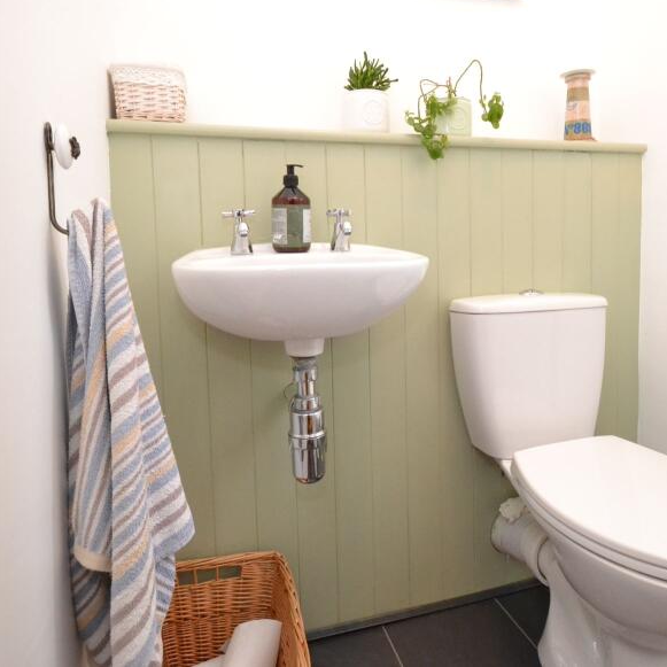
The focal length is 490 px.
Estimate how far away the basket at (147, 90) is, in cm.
98.2
